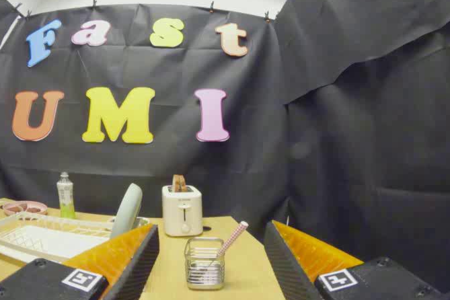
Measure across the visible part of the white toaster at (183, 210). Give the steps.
True size ~ 12.3 cm
Edges: (162, 210), (202, 210)
Size in the image = 202 - 162 = 40 px
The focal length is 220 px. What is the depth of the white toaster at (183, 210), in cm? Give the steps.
Depth = focal length * true size / size in the image = 220 * 12.3 / 40 = 67.7 cm
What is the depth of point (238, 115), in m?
1.140
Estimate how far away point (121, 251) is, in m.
0.096
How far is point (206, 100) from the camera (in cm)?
109.2
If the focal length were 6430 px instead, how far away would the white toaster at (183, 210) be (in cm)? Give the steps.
Depth = focal length * true size / size in the image = 6430 * 12.3 / 40 = 1977.2 cm
